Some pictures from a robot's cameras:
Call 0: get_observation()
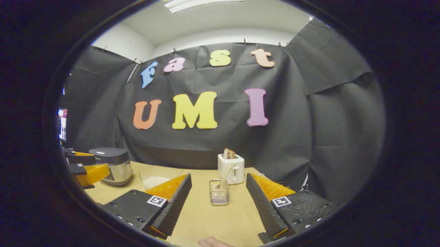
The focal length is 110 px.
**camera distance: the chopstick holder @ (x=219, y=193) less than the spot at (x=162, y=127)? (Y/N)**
Y

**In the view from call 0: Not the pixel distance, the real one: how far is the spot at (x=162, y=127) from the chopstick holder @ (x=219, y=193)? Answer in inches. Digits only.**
28.1

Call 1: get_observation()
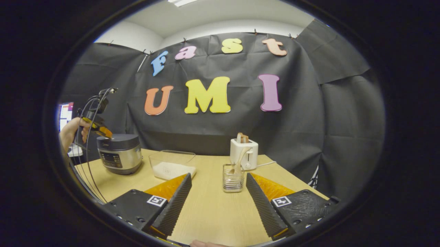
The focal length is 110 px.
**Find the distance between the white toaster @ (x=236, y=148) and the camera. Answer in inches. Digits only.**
21.2

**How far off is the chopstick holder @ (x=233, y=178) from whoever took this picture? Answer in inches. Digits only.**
14.4

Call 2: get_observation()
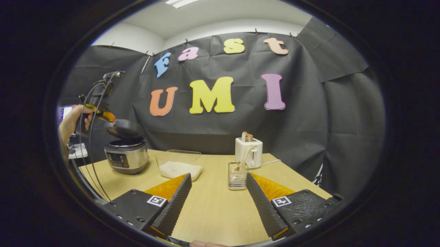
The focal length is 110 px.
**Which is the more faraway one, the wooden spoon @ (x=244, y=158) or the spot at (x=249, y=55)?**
spot at (x=249, y=55)

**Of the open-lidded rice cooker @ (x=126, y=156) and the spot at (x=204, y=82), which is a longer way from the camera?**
spot at (x=204, y=82)

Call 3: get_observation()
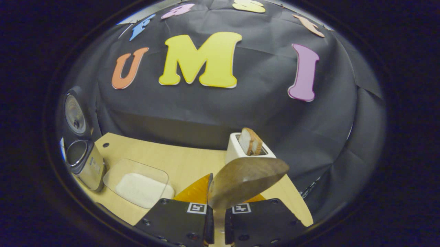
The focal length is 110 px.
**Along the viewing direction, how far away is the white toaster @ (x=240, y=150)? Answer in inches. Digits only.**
13.2

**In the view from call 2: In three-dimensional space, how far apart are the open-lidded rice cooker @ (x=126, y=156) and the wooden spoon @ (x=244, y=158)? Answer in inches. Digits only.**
21.2

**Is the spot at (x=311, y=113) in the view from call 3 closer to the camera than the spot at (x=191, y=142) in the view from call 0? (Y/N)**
Y

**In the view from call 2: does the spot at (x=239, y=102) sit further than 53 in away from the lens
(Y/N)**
N

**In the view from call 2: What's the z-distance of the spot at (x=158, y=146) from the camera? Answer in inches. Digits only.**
37.8

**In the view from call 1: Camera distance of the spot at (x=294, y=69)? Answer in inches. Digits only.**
23.1

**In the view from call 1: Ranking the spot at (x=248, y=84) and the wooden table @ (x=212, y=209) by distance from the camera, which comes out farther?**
spot at (x=248, y=84)

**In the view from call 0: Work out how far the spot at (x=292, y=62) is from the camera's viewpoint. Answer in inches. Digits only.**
25.4

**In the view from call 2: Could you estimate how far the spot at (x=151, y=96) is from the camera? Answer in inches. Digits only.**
37.0

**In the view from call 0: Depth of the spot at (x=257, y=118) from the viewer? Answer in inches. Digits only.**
28.7

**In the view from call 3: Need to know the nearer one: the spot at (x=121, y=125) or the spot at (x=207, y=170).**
spot at (x=207, y=170)

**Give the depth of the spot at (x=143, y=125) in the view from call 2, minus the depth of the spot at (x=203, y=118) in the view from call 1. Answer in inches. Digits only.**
6.3

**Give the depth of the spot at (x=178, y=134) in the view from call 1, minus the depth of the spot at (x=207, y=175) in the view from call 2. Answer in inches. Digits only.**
13.5

